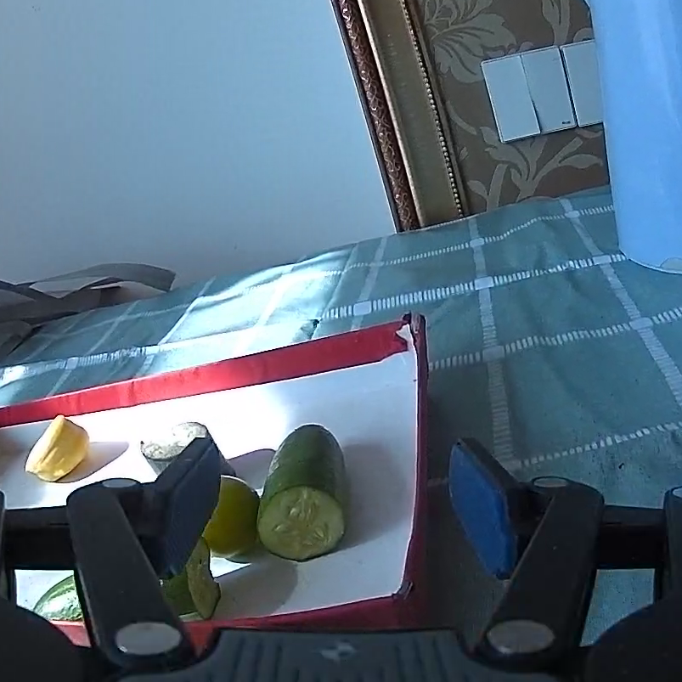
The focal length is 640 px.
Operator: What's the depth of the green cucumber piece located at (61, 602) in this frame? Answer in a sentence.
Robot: From where the picture was taken, the green cucumber piece located at (61, 602) is about 19.7 centimetres away.
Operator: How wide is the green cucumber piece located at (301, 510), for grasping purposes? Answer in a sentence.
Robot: The real-world width of the green cucumber piece located at (301, 510) is close to 3.2 centimetres.
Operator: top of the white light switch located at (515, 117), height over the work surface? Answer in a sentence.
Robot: The top of the white light switch located at (515, 117) is 13.6 centimetres above the work surface.
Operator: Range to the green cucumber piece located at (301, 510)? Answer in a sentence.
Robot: From where the picture was taken, the green cucumber piece located at (301, 510) is about 23.1 centimetres away.
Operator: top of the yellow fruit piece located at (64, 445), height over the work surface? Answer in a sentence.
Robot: Measured up from the work surface, the highest point of the yellow fruit piece located at (64, 445) is at 3.2 centimetres.
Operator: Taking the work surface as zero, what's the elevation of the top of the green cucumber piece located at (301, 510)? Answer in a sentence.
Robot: Measured up from the work surface, the highest point of the green cucumber piece located at (301, 510) is at 3.4 centimetres.
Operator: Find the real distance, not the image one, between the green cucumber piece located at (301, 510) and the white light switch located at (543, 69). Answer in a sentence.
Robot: Measured point to point, the green cucumber piece located at (301, 510) and the white light switch located at (543, 69) are 55.2 centimetres apart.
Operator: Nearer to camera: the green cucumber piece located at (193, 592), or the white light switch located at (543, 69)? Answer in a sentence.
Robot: Of the green cucumber piece located at (193, 592) and the white light switch located at (543, 69), the shallower in depth is the green cucumber piece.
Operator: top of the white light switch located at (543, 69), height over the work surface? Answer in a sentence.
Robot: Measured up from the work surface, the highest point of the white light switch located at (543, 69) is at 13.6 centimetres.
